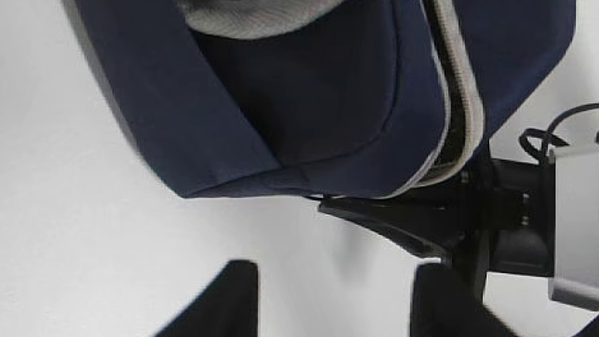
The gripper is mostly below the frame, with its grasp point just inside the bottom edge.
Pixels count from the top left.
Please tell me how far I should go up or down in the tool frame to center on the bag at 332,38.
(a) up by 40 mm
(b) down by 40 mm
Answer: a
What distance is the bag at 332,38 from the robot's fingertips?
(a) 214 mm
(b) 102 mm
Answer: b
